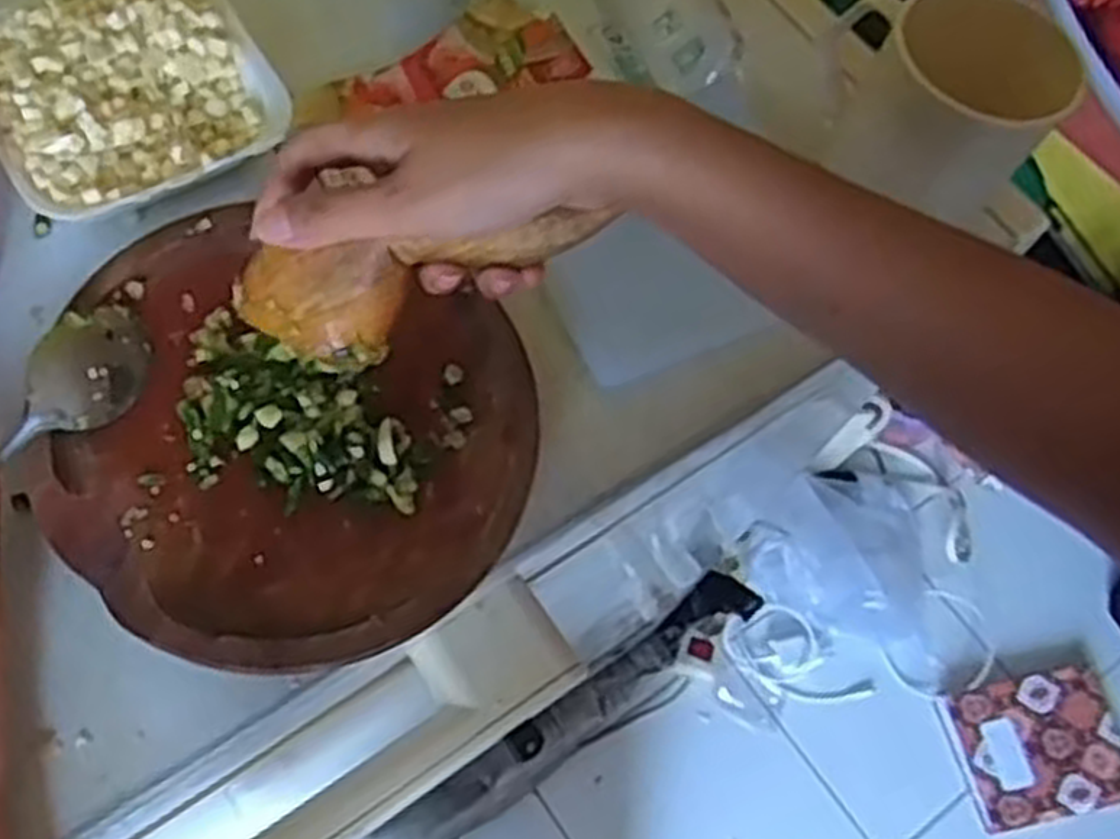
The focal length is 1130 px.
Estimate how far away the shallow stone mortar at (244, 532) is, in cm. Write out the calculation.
Endpoints: (49, 439), (540, 435)
True size ≈ 19.2 cm
Size in the image = √((540 − 49)² + (439 − 435)²) = 491 px
Distance = focal length × true size / size in the image = 1130 × 19.2 / 491 = 44.2 cm
